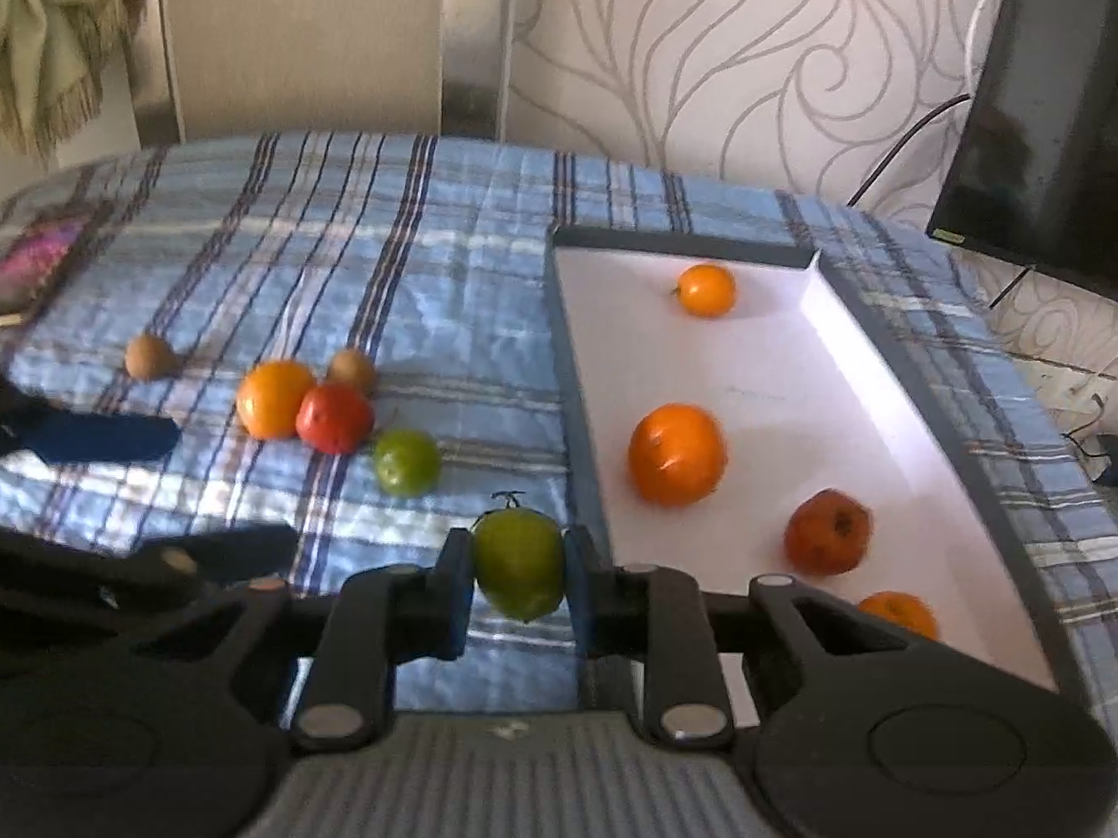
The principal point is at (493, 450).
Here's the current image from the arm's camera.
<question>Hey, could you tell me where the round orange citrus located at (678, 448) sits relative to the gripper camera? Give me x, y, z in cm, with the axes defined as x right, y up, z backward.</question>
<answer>(6.0, -2.1, -22.1)</answer>
